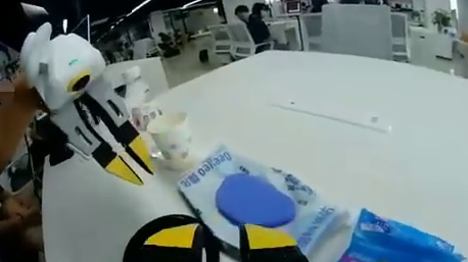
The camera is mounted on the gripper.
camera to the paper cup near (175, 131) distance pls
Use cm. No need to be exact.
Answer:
33 centimeters
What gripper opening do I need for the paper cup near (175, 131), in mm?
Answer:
56 millimeters
